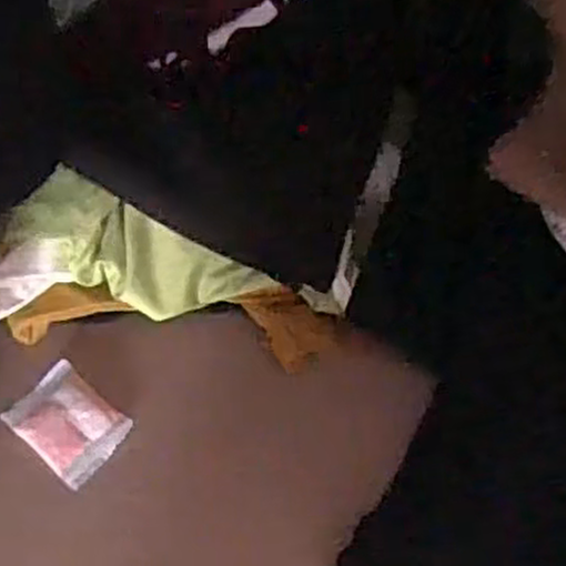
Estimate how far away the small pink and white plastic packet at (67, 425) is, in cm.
39.9
